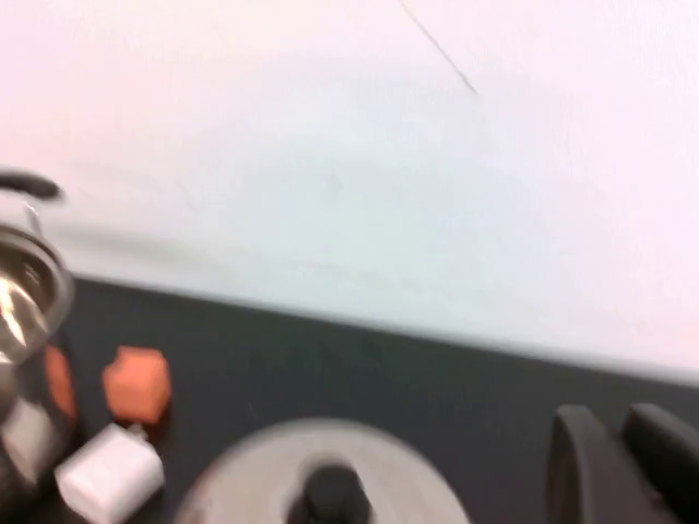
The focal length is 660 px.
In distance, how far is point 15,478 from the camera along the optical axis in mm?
435

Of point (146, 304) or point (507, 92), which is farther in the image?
point (146, 304)

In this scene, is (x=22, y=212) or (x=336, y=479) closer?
(x=336, y=479)

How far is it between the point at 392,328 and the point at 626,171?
25.1 cm

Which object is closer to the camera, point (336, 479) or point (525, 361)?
point (336, 479)

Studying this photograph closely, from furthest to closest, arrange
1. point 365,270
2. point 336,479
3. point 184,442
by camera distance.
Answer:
point 365,270, point 184,442, point 336,479

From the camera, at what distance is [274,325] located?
24.79 inches

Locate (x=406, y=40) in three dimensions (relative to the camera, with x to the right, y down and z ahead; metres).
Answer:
(0.045, -0.180, 0.510)

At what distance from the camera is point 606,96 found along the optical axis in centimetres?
49.8

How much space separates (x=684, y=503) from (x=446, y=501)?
391 millimetres

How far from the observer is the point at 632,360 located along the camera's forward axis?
24.19 inches

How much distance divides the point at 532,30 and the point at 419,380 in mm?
296

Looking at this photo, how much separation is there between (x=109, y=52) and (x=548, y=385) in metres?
0.482

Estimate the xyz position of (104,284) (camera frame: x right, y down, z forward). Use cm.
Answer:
(-24.2, 0.8, 66.2)

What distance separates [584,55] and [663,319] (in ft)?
0.806

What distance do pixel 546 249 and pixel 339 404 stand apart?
223 mm

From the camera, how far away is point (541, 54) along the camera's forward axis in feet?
1.617

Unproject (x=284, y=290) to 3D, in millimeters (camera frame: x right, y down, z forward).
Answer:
(-63, 15, 665)

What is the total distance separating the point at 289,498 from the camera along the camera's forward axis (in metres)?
0.451

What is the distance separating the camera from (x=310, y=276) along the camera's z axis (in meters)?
0.649

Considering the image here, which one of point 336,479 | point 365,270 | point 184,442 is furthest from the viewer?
point 365,270

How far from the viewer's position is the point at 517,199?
0.557 meters

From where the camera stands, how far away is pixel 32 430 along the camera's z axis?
443 mm
